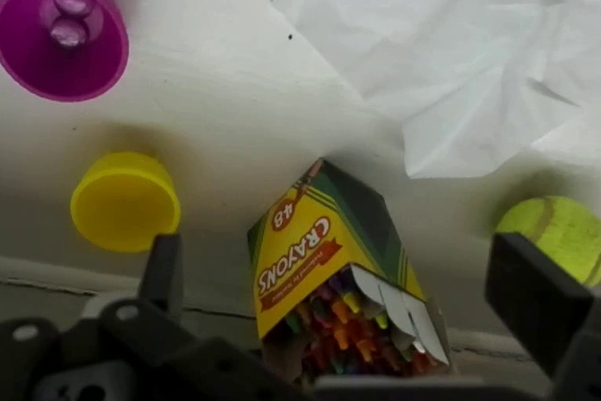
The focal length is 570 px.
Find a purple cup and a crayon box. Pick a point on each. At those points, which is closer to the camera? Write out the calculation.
Purple cup: at (55, 64), depth ≈ 27.1 cm
Crayon box: at (304, 242), depth ≈ 30.4 cm
Compare the depths: 27.1 < 30.4
Closer: purple cup
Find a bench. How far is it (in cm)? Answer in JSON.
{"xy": [202, 80], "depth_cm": 29.7}
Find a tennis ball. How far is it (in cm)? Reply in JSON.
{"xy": [556, 234], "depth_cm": 31.8}
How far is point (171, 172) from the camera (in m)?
0.333
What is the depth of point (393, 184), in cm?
34.6
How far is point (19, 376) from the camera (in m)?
0.095
